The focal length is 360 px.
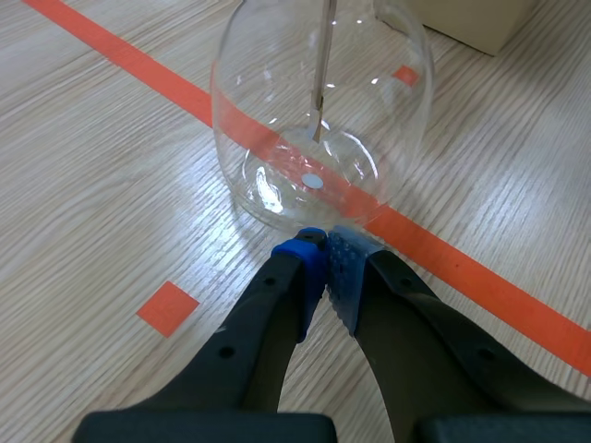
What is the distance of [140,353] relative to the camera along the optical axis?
5.96 inches

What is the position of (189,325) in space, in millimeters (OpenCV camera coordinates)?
(-48, 42, 158)

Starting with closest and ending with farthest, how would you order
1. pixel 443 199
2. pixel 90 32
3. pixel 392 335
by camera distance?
pixel 392 335 < pixel 443 199 < pixel 90 32

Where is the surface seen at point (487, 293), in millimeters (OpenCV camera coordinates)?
(88, 30, 168)

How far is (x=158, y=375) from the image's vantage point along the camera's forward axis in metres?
0.147

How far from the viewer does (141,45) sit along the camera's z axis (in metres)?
0.257

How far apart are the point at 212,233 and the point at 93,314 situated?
63mm

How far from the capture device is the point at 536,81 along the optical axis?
0.813 feet

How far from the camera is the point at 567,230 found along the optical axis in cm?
18.7

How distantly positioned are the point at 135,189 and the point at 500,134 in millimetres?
216

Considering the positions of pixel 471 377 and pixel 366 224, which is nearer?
pixel 471 377

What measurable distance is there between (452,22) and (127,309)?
0.931ft

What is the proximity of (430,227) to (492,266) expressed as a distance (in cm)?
3.4

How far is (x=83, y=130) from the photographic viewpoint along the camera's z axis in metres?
0.214

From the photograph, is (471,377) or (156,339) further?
(156,339)

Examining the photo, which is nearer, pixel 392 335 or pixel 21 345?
pixel 392 335

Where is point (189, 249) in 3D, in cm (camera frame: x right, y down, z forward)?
(-5.3, 1.0, 17.6)

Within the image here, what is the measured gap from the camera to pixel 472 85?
0.244 m

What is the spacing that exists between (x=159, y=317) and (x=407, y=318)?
117mm

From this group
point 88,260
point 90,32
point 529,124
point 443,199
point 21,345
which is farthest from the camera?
point 90,32

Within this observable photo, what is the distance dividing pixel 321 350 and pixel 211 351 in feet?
0.306

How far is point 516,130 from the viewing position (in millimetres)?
223

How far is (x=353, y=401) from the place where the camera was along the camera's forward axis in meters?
0.144
